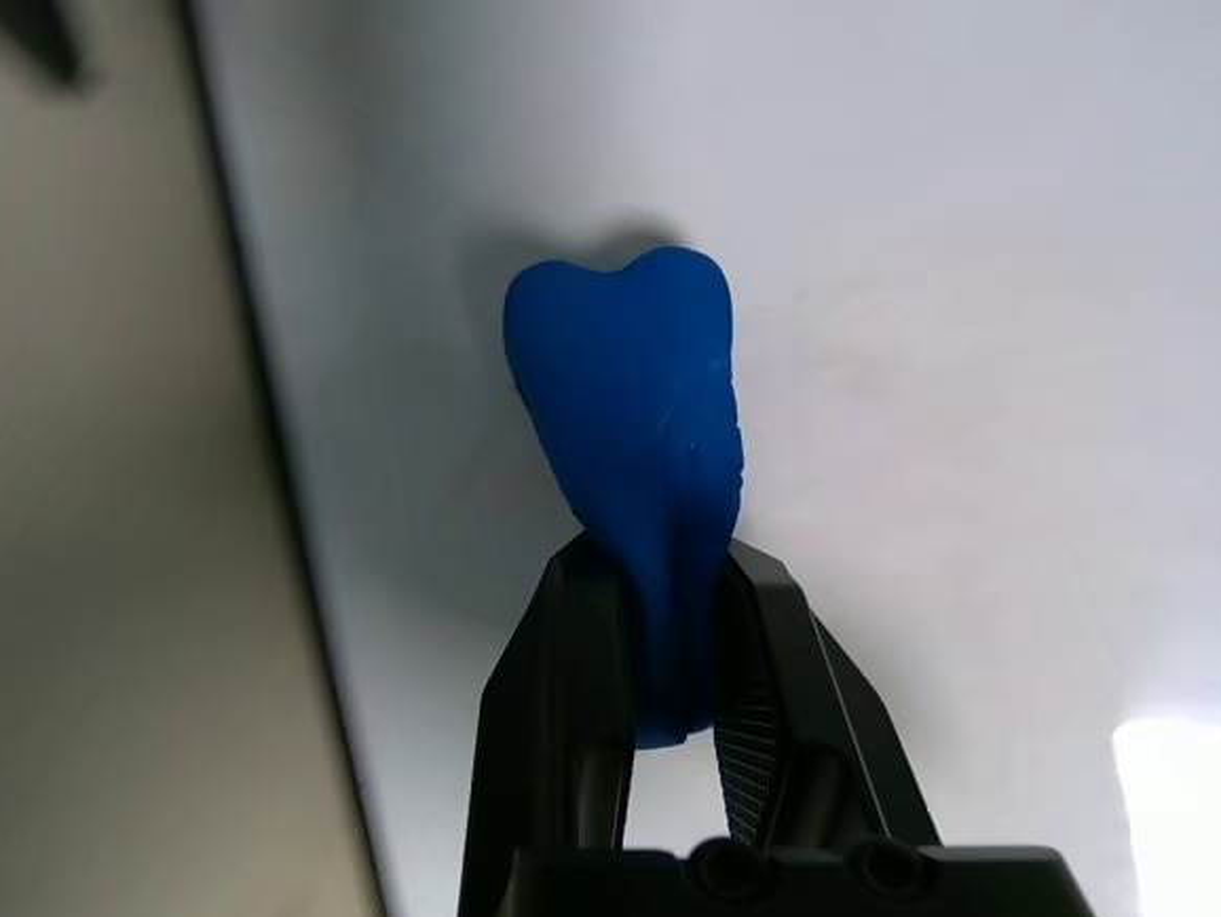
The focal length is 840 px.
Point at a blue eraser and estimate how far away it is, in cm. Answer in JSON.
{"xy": [617, 353], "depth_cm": 11.7}
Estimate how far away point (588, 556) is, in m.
0.115
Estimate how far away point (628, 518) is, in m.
0.116
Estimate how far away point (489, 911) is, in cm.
6.8
